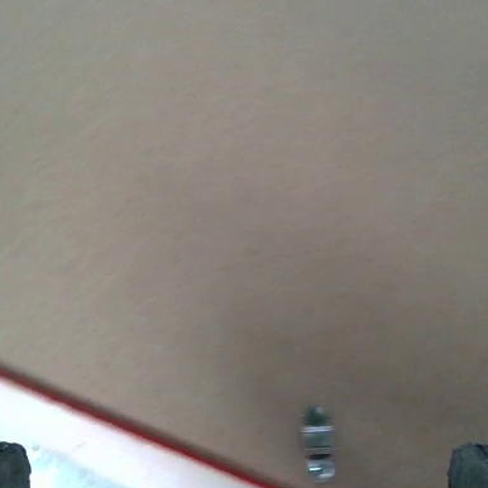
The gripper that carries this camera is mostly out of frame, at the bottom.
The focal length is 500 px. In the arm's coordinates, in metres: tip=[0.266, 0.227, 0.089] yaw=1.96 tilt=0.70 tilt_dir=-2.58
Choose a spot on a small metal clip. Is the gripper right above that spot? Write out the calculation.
Small metal clip: pixel (316, 429)
Going straight down, the gripper lands at: (270, 448)
Gap right in the image ≈ 0.016 m
Gap up in the image ≈ 0.007 m
Image right, in the arm's axes = (cos(yaw), sin(yaw)) = (cos(1.96), sin(1.96)) = (-0.379, 0.925)
Image up, in the arm's axes = (-sin(yaw), cos(yaw)) = (-0.925, -0.379)
Move = gap right × image right + gap up × image up = 0.016 × (-0.379, 0.925) + 0.007 × (-0.925, -0.379) = (-0.013, 0.012) m
Target = tip + move = (0.266, 0.227) + (-0.013, 0.012) = (0.253, 0.239) m
Distance to move = √((-0.013)² + 0.012²) = 0.018 m
Lined up (within 0.02 m)? 0.018 < 0.02, so yes
